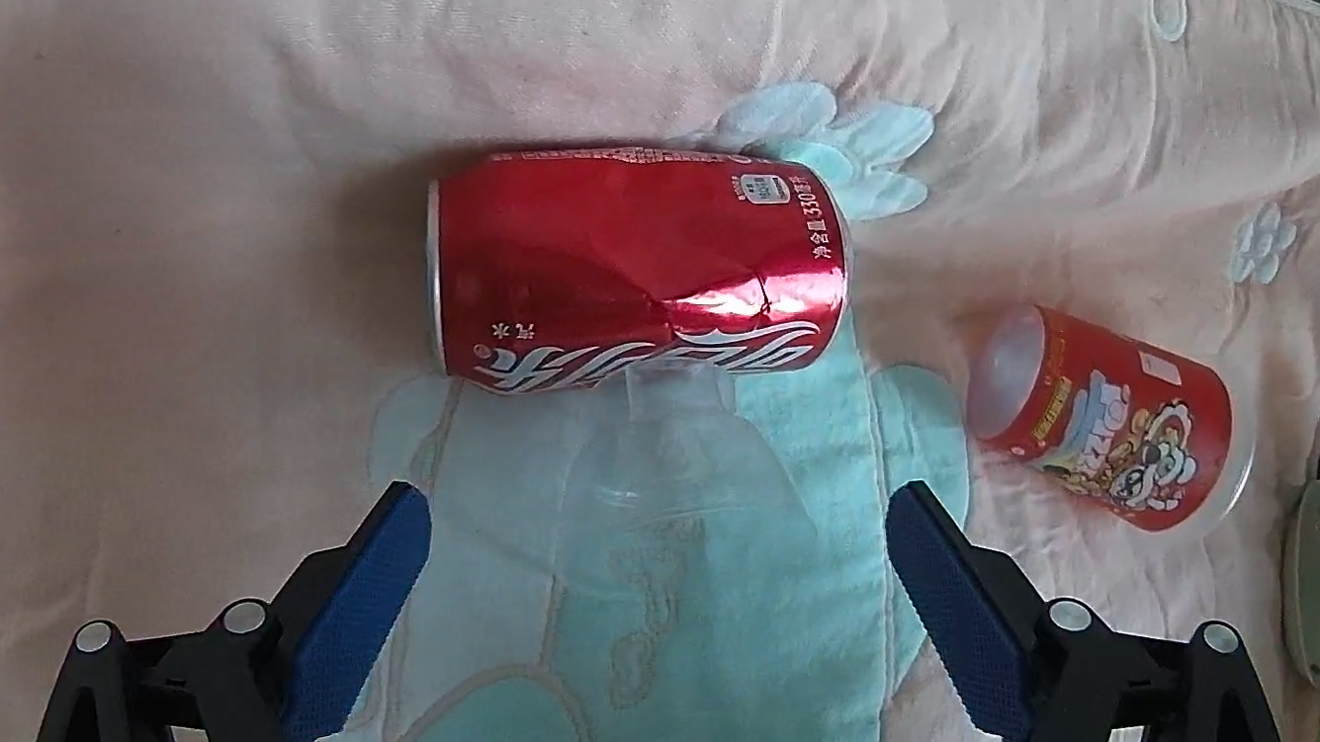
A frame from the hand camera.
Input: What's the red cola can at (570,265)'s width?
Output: Approximately 5.4 centimeters.
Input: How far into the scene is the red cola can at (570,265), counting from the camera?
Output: Approximately 13.7 centimeters.
